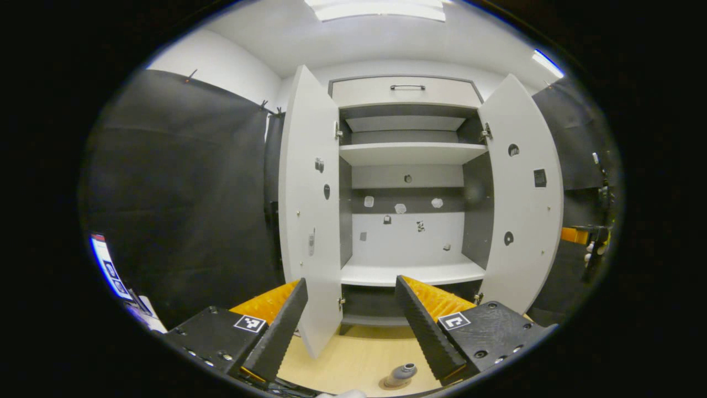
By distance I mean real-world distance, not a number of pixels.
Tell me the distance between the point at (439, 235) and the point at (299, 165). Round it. 64 centimeters
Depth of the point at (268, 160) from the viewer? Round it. 104 centimeters
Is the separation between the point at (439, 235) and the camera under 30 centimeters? No
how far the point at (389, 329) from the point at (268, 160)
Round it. 125 centimeters
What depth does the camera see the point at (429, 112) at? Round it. 47 centimeters
